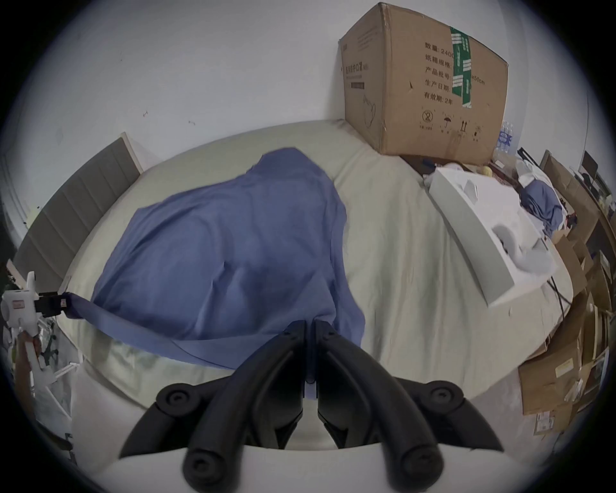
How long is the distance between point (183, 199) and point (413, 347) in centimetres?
57.2

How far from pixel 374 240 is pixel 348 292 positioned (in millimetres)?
101

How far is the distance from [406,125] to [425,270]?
18.11 inches

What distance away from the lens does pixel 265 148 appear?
608 millimetres

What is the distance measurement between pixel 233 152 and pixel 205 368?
73.6cm

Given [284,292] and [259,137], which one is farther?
[259,137]

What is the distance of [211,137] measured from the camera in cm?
92.0

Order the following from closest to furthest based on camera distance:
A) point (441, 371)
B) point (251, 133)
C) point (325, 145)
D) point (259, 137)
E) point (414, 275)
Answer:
point (441, 371), point (414, 275), point (325, 145), point (259, 137), point (251, 133)

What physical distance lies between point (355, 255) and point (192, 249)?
0.28 metres

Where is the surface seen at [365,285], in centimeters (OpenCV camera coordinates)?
(7.4, 5.0, 22.6)

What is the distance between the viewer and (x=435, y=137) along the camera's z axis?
43.0 cm

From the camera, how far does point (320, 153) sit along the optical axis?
518mm

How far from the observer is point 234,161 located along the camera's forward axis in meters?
0.56

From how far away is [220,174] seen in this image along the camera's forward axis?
504 mm

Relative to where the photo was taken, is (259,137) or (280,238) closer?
(280,238)

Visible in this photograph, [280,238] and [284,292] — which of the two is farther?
[280,238]

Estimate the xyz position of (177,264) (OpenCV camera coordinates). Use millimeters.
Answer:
(-235, 32, 277)

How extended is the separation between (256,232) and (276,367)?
257mm

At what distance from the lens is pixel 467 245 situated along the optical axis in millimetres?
233

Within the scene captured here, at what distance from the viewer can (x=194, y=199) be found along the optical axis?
0.40 meters

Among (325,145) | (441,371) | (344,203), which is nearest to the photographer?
(441,371)

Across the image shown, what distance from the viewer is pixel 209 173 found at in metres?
0.53

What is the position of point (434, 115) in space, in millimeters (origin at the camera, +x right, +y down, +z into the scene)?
(390, -404, 373)
